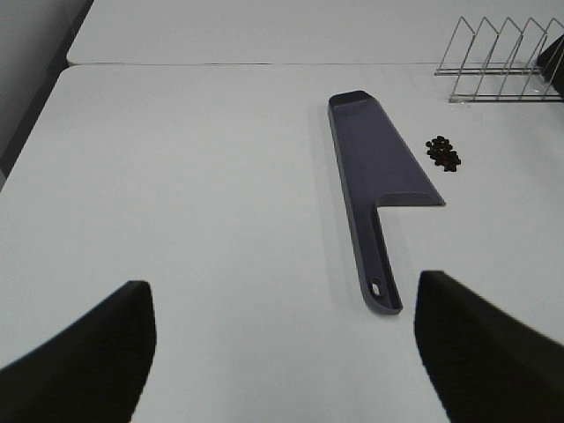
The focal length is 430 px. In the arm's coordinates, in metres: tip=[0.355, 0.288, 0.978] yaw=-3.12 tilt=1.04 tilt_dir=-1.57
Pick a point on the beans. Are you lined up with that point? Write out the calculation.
Beans: at (442, 152)
Where the gripper would land, going straight down: below the image
Gap right in the image ≈ 0.200 m
Gap up in the image ≈ 0.296 m
Image right, in the arm's axes = (cos(yaw), sin(yaw)) = (cos(-3.12), sin(-3.12)) = (-1.000, -0.022)
Image up, in the arm's axes = (-sin(yaw), cos(yaw)) = (0.022, -1.000)
Move = gap right × image right + gap up × image up = 0.200 × (-1.000, -0.022) + 0.296 × (0.022, -1.000) = (-0.193, -0.300) m
Target = tip + move = (0.355, 0.288) + (-0.193, -0.300) = (0.162, -0.012) m
Distance to move = √((-0.193)² + (-0.300)²) = 0.357 m
Lined up (within 0.02 m)? 0.357 ≥ 0.02, so no
